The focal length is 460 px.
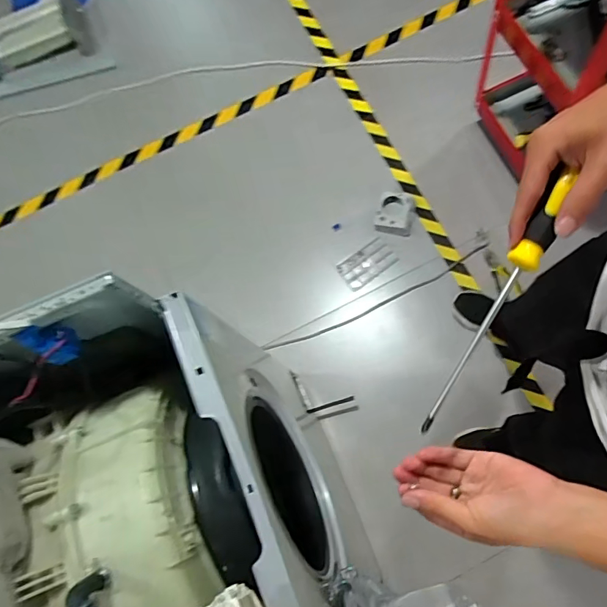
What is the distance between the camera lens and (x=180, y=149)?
63.71 inches

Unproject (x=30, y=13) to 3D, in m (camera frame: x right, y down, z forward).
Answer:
(-0.849, -0.937, 1.785)

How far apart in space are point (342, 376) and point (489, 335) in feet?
1.408

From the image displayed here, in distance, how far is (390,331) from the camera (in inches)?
51.18

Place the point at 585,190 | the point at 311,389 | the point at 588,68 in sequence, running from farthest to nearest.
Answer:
1. the point at 311,389
2. the point at 588,68
3. the point at 585,190

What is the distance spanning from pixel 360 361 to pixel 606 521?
1003 millimetres

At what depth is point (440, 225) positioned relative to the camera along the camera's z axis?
4.442 feet

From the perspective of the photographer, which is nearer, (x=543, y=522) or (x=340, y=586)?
(x=543, y=522)

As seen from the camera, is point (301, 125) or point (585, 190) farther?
point (301, 125)

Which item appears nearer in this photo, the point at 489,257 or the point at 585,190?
the point at 585,190

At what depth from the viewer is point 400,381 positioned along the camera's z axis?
127.3 centimetres

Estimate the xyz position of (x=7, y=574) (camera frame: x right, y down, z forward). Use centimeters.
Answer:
(-31.5, 30.3, 55.6)

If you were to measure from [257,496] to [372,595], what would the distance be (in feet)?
1.104

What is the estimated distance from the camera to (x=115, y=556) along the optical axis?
1.843 ft

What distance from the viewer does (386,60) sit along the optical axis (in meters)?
1.565

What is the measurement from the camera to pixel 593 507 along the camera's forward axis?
0.295m

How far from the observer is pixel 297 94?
5.204 ft

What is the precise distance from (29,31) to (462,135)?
1.473 meters

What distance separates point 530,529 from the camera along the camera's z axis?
0.309 metres

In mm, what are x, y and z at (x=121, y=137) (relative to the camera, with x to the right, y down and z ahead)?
(-599, -576, 1822)

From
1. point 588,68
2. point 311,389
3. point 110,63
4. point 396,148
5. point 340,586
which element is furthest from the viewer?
point 110,63

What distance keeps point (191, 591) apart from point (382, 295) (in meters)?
0.933

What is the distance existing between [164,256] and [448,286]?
910 mm
